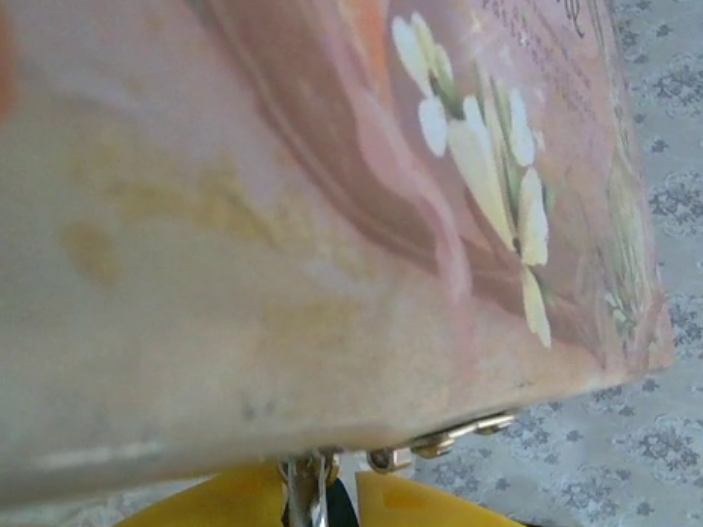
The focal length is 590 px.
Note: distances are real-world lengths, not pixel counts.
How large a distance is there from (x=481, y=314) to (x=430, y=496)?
0.025 meters

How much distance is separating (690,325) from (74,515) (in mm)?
565

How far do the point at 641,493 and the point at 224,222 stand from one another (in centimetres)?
63.5

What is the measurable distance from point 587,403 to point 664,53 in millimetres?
355

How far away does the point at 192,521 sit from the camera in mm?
70

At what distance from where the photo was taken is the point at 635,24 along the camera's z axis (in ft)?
2.023

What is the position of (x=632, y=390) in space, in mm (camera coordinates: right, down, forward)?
(270, 122, 582)

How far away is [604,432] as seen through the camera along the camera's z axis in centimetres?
58.5

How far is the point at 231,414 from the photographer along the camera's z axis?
0.045m

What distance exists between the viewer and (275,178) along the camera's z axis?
5.0 cm

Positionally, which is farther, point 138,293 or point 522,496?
point 522,496

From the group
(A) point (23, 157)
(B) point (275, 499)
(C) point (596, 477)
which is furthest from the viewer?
(C) point (596, 477)

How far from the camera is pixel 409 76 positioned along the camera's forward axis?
0.068 metres

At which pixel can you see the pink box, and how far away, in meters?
(204, 215), 0.045 meters

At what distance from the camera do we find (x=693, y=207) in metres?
0.582

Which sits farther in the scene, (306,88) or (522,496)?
(522,496)

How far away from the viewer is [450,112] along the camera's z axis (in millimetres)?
74

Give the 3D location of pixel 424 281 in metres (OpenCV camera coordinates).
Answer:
(0.008, 0.002, 0.064)
